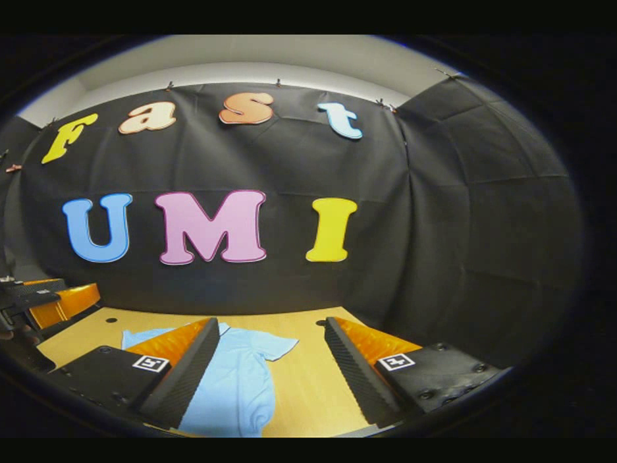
The depth of the spot at (x=295, y=340) is 57.8 cm.
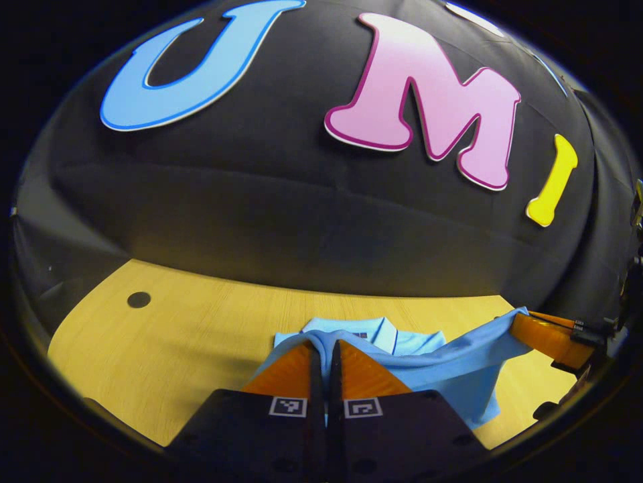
The depth of the spot at (x=369, y=400) is 5.9 cm.
